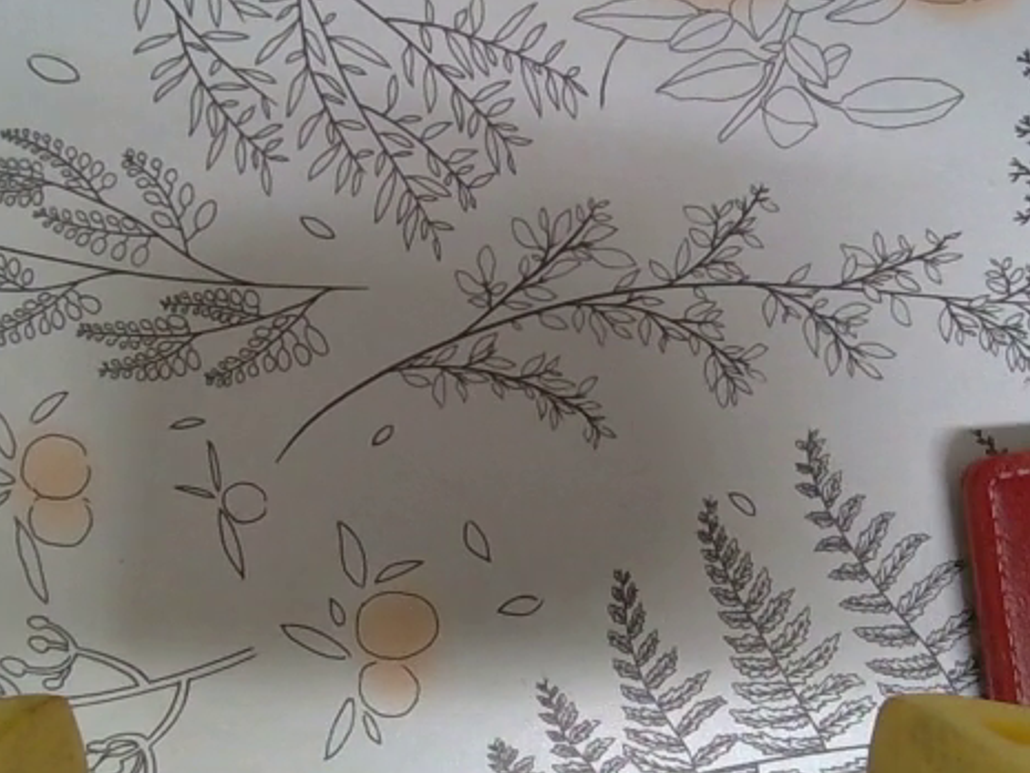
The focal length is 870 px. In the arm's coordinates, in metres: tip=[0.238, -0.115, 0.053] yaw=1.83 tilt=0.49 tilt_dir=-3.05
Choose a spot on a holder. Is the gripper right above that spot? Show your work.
Holder: pixel (1020, 570)
Going straight down, the gripper lands at: (484, 639)
Error right in the image ≈ 0.083 m
Error up in the image ≈ 0.010 m
Image right, in the arm's axes = (cos(yaw), sin(yaw)) = (cos(1.83), sin(1.83)) = (-0.256, 0.967)
Image up, in the arm's axes = (-sin(yaw), cos(yaw)) = (-0.967, -0.256)
Move = error right × image right + error up × image up = 0.083 × (-0.256, 0.967) + 0.010 × (-0.967, -0.256) = (-0.031, 0.078) m
Goal = tip + move = (0.238, -0.115) + (-0.031, 0.078) = (0.207, -0.037) m
Length of the move = √((-0.031)² + 0.078²) = 0.084 m
Lined up (within 0.02 m)? 0.084 ≥ 0.02, so no
